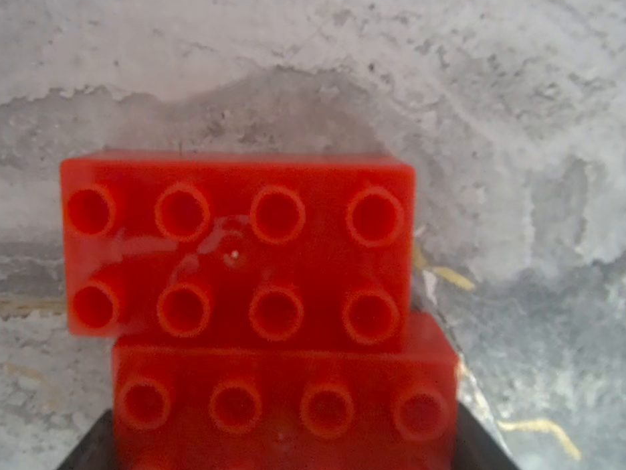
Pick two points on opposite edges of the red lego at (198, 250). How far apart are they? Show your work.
Physical size ≈ 6.2 cm
Edges: (65, 248), (410, 254)
Apparent size = √((410 − 65)² + (254 − 248)²) = 345 px
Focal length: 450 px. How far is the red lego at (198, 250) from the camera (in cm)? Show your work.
Depth = focal length × physical size / apparent size = 450 × 6.2 / 345 = 8.1 cm
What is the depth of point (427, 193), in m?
0.10
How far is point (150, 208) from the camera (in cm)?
8.1
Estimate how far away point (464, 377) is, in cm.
10.2
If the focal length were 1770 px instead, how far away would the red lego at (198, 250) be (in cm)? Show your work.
Depth = focal length × physical size / apparent size = 1770 × 6.2 / 345 = 31.8 cm
